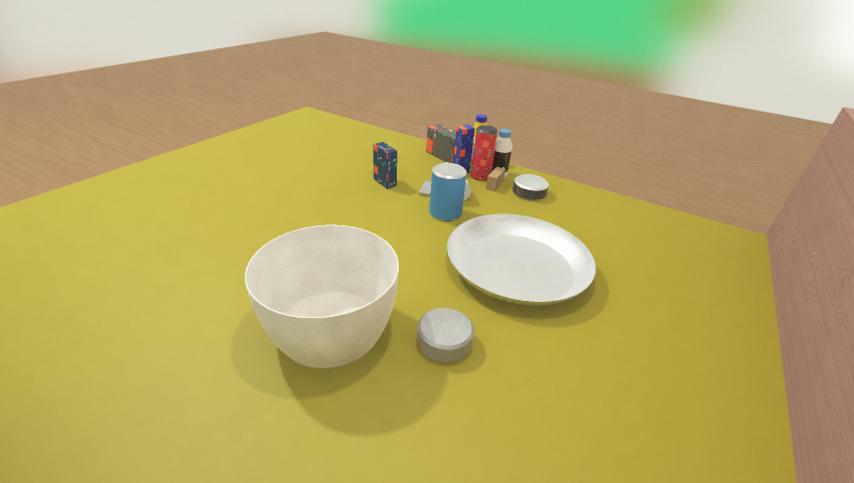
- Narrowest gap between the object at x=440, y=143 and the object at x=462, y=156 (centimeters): 3.1
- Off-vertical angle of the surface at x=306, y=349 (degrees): 12
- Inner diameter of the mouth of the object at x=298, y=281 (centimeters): 20.4
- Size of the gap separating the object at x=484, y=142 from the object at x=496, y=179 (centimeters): 1.1
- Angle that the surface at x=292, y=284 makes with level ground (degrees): 73
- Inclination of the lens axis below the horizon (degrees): 35
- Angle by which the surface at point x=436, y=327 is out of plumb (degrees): 90
